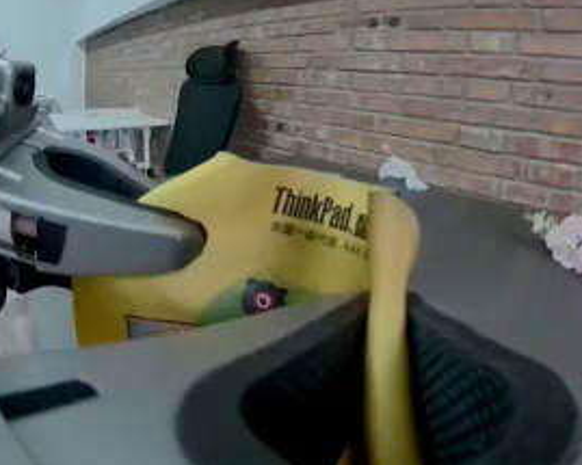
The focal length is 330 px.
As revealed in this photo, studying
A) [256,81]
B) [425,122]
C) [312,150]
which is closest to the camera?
[425,122]

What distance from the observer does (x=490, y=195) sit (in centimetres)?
69.1

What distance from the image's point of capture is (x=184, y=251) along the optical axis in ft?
0.516

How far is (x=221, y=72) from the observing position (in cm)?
115.3

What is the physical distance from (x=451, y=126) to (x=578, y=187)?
0.342 m

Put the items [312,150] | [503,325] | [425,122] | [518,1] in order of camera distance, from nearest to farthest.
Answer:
1. [503,325]
2. [518,1]
3. [425,122]
4. [312,150]

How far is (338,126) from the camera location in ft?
3.195

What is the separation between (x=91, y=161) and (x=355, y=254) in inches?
6.03

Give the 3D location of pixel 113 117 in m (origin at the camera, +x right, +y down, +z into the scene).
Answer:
(-1.094, -0.613, 1.888)

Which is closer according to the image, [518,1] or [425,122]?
[518,1]

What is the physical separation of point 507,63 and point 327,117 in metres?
0.579

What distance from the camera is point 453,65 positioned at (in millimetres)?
647

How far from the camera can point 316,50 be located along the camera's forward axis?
95.1cm

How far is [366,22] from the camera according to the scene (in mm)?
785

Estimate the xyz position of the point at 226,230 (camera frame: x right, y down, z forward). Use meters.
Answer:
(-0.034, -0.001, 0.179)

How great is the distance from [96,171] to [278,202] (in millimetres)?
108

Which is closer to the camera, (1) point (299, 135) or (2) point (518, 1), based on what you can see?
(2) point (518, 1)

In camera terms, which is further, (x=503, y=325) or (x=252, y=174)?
(x=503, y=325)

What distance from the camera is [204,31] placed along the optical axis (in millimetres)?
1419

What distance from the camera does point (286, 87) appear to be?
3.596 ft

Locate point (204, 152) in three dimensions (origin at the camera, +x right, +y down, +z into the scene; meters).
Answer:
(-0.331, -0.285, 1.238)

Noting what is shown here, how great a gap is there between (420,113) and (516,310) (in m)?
0.582

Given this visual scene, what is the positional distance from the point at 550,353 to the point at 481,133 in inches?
21.97
